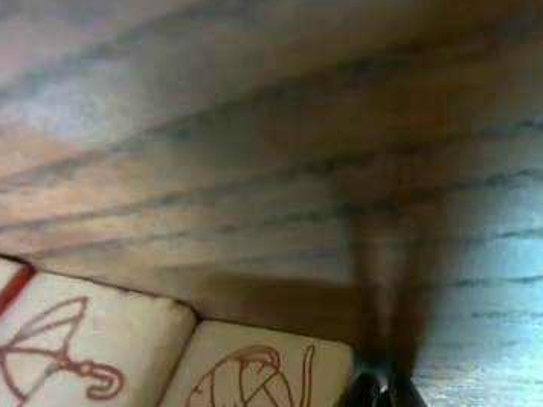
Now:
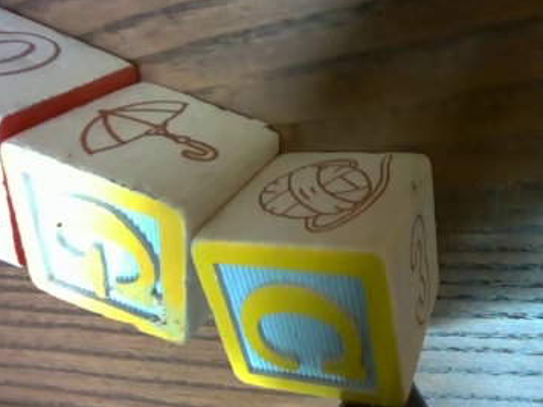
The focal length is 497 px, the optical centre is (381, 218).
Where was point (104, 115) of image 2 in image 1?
[1, 356]
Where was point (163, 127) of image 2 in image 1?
[64, 353]
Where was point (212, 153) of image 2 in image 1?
[118, 380]
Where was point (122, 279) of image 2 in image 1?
out of view
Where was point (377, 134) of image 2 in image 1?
[286, 312]
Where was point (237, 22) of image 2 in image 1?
[104, 235]
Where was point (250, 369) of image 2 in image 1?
out of view
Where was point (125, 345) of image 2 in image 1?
out of view
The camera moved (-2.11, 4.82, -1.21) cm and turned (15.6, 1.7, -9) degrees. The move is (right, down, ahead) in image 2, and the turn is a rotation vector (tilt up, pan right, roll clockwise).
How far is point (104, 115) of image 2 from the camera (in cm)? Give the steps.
Match in image 1: (1, 356)
Lens distortion: too large to triangulate
Depth ≈ 8.0 cm
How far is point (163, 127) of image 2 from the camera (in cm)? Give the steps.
Match in image 1: (64, 353)
Lens distortion: small
With the camera's turn undone = (64, 353) rotated by (-15.6, -1.7, 9) degrees = (-24, 456)
Parallax in y = 456 - 127 = 329 px
Pixels from centre = 456 - 218 = 238 px
Depth = (focal length * move down - pixels from centre * move ahead) / parallax = (497 * 4.82 - 238 * (-1.21)) / 329 = (2395.54 - (-287.98)) / 329 = 2683.52 / 329 = 8.2 cm
